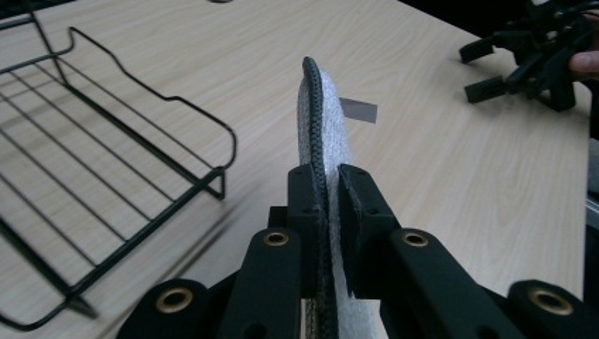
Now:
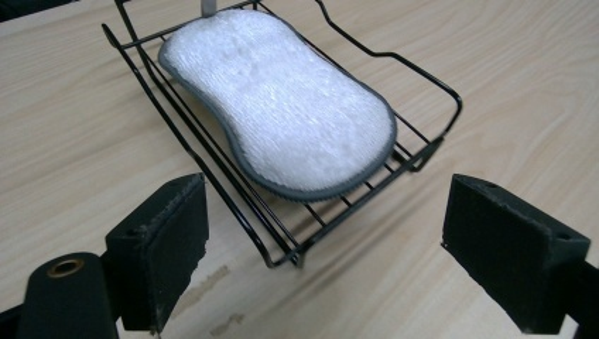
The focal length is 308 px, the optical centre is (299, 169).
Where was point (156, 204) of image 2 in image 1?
on the gripper
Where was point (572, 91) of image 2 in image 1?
[363, 106]
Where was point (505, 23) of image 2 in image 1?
[312, 55]
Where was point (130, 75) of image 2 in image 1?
out of view
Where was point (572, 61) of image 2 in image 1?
[364, 82]
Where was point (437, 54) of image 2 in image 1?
[252, 88]
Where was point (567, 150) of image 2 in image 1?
[356, 156]
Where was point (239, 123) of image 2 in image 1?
out of view
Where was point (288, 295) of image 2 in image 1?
out of view
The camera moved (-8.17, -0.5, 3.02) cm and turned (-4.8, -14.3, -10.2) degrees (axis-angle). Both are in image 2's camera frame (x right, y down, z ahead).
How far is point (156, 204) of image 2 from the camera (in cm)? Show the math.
Match in image 1: it moves with the camera, so can't triangulate
Estimated depth: about 7.7 cm
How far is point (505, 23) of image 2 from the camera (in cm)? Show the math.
Match in image 1: (312, 55)
Lens distortion: small
Without the rotation = (312, 55) rotated by (4.8, 14.3, 10.2) degrees = (418, 29)
Shift in x = 418 - 505 = -87 px
Pixels from centre = 418 - 299 = 119 px
Depth = (focal length * move right - pixels from centre * move ahead) / shift = (308 * (-8.17) - 119 * 3.02) / (-87) = (-2516.36 - 359.38) / (-87) = -2875.74 / (-87) = 33.1 cm
